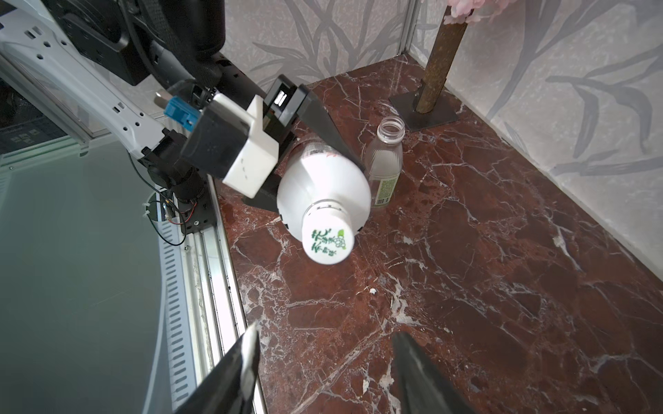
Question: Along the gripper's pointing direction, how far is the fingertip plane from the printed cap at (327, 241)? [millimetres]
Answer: 46 mm

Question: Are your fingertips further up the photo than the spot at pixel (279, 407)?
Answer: yes

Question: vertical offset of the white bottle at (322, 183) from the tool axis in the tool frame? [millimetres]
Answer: 31 mm up

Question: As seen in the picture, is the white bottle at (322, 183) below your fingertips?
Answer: no

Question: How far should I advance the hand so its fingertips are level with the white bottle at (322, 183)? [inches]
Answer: 3.5 in

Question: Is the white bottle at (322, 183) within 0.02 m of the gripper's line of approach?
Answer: no

